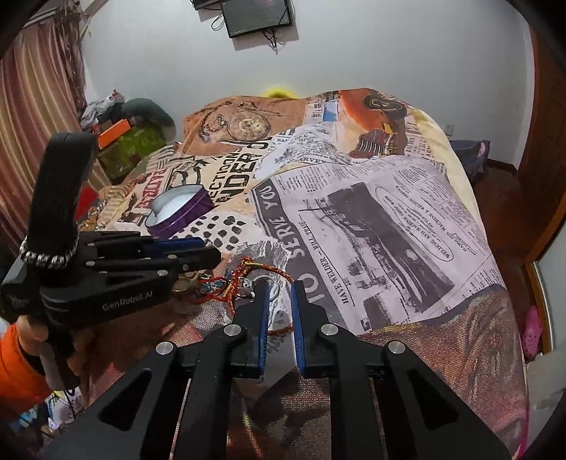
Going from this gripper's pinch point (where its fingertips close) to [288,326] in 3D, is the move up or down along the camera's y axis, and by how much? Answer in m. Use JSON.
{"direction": "down", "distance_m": 0.023}

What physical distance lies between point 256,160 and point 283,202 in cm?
15.8

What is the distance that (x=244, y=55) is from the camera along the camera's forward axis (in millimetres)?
1052

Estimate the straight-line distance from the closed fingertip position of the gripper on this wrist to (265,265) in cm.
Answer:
4.9

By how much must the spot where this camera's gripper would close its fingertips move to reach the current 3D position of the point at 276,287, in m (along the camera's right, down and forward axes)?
(-0.001, 0.003, 0.030)

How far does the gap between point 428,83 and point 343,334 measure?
1.620 m

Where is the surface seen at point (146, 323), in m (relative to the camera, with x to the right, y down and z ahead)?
(-0.099, 0.069, 0.136)

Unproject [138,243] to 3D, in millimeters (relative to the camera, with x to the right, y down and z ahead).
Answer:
(-120, 8, 165)

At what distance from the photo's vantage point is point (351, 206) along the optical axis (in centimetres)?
24.0

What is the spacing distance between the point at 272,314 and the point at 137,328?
10.5 centimetres

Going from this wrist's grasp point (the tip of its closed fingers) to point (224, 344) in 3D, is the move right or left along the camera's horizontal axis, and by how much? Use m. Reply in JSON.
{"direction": "left", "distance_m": 0.019}

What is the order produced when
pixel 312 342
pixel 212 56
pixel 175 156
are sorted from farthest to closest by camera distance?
pixel 212 56, pixel 175 156, pixel 312 342

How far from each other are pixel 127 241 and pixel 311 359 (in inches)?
6.72

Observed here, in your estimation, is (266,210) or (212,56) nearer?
(266,210)

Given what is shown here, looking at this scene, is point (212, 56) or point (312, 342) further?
point (212, 56)

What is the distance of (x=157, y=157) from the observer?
101.6cm

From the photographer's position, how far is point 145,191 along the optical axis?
14.87 inches

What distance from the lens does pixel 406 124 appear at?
0.467m

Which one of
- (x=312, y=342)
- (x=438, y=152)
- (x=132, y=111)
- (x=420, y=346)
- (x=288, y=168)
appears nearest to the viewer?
(x=312, y=342)

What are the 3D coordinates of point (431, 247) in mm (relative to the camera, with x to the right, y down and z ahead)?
(154, 14, 176)

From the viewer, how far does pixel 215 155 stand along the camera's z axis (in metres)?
0.557

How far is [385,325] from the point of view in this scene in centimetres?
13.1

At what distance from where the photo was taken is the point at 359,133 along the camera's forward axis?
1.457ft

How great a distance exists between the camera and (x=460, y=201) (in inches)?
8.68

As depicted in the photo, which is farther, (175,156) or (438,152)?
(175,156)

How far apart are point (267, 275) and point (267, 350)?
64mm

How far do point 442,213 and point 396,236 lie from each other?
0.082 m
